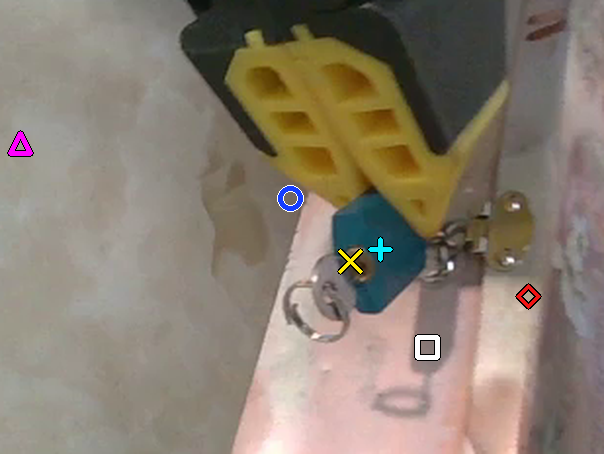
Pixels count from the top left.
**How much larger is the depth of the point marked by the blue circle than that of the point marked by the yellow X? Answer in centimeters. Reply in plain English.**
Compared with the point marked by the yellow X, the point marked by the blue circle is farther from the lens by 13.6 centimetres.

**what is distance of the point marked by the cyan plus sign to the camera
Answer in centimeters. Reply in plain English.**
The point marked by the cyan plus sign lies at roughly 17.1 centimetres from the camera.

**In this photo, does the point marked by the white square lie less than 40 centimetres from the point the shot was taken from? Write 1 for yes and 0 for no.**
1

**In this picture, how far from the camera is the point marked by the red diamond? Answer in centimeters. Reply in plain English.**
The camera is separated from the point marked by the red diamond by 18.0 centimetres.

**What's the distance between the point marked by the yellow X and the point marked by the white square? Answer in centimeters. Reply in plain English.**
Between the point marked by the yellow X and the point marked by the white square, the distance is 3.7 centimetres.

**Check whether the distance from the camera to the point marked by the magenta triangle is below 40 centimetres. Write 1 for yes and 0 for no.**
1

